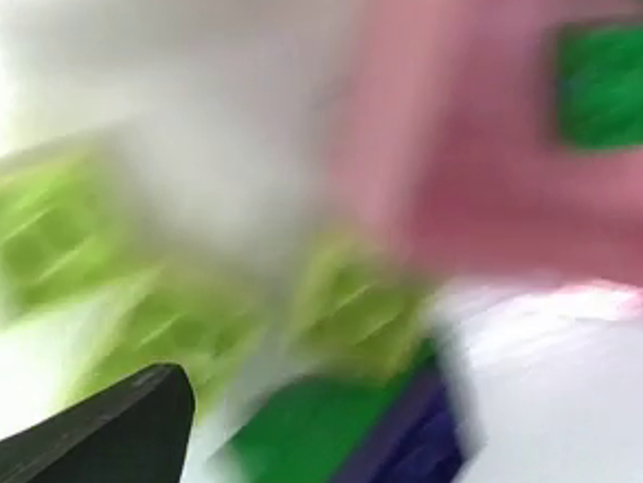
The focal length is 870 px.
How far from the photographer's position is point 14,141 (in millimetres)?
218

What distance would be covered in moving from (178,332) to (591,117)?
4.73 inches

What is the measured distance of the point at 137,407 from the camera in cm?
12.6

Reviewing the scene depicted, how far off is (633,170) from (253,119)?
0.374 ft

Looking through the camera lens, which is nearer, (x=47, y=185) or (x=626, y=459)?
(x=47, y=185)

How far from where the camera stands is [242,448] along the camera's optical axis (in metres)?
0.229

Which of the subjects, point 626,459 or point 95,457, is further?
point 626,459

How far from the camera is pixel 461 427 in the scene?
23.4 cm

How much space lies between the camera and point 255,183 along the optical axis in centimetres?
23.3

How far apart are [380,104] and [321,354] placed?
7.0 cm

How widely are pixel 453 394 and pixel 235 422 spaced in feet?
0.212

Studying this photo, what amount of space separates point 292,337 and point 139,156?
5.9cm

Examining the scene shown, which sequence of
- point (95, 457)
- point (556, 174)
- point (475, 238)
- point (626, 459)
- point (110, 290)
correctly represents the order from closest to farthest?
point (95, 457) < point (475, 238) < point (110, 290) < point (556, 174) < point (626, 459)

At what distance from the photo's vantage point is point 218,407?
24.9 cm

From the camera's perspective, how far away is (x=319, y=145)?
0.765ft

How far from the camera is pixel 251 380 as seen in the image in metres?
0.248

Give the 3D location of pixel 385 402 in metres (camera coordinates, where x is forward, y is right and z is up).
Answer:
(0.223, 0.017, -0.042)

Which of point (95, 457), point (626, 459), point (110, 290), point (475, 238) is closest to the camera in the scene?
point (95, 457)

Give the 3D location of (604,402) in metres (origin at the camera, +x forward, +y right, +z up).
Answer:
(0.279, 0.095, -0.054)

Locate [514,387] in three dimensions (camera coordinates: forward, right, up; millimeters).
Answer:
(269, 62, -47)

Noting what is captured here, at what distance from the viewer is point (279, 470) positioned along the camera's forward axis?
21.0 centimetres

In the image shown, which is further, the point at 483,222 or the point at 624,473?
the point at 624,473

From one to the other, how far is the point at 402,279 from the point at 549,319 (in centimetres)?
6.4
